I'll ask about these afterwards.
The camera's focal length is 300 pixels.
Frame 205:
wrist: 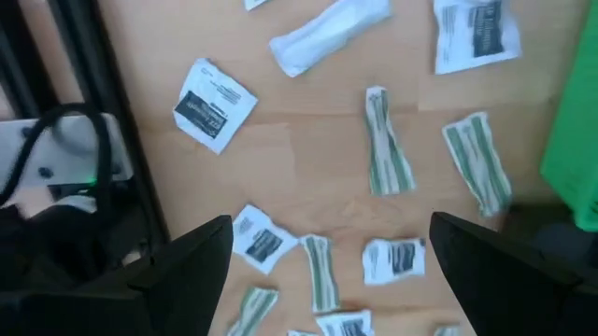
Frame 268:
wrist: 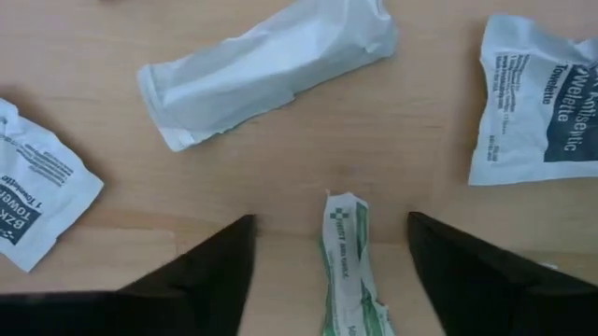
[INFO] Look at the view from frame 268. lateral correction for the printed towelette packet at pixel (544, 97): Right 0.063 m
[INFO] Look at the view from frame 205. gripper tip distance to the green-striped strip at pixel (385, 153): 0.133 m
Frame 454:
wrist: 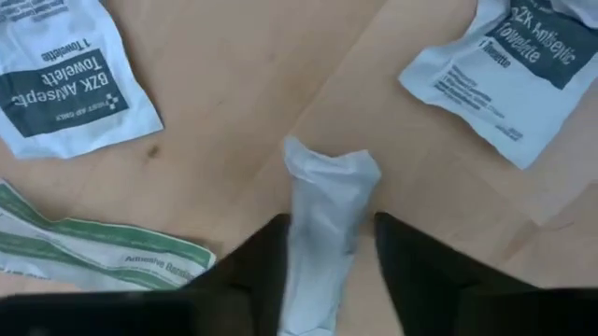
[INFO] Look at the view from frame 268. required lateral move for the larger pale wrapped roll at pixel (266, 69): Left
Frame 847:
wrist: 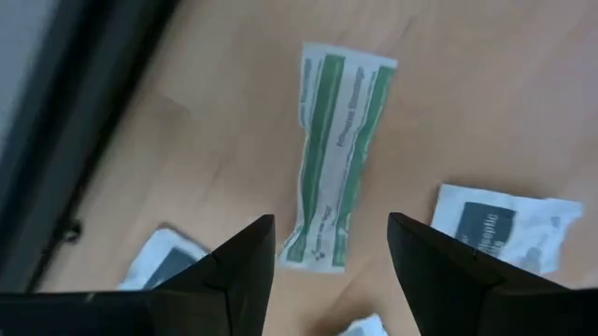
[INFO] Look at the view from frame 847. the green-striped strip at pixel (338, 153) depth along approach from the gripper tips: 0.010 m
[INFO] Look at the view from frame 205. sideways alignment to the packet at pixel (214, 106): Left 0.073 m
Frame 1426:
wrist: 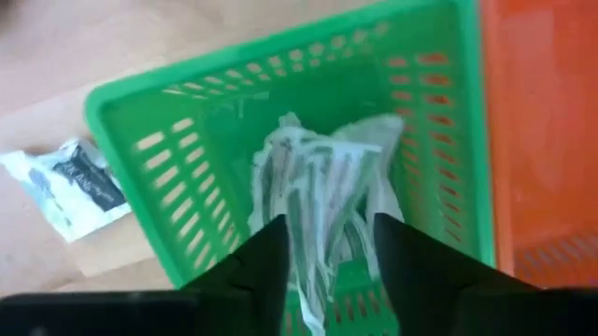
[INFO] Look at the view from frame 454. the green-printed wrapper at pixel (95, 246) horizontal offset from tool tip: Left 0.086 m
